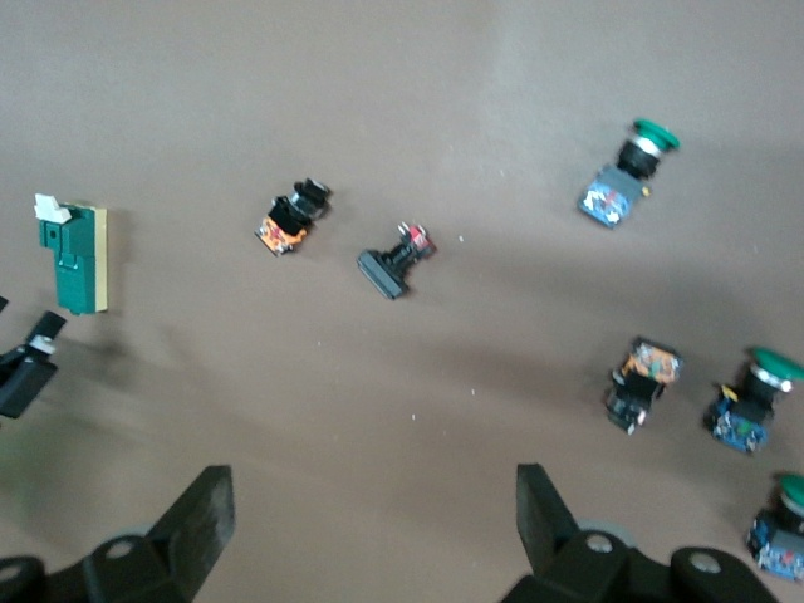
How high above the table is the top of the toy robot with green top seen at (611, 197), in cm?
Roughly 2.9 cm
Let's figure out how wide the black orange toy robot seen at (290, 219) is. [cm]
Roughly 4.1 cm
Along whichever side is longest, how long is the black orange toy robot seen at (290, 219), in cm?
Roughly 7.9 cm
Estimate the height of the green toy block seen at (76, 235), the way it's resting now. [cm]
Roughly 5.5 cm
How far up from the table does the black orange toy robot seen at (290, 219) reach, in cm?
Roughly 3.2 cm
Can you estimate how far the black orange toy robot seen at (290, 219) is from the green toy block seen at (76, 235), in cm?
Roughly 25.7 cm
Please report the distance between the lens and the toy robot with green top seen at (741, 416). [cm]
Roughly 37.3 cm
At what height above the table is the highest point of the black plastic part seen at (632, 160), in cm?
Roughly 2.7 cm
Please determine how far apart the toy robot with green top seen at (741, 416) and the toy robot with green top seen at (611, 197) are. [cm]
Roughly 19.8 cm
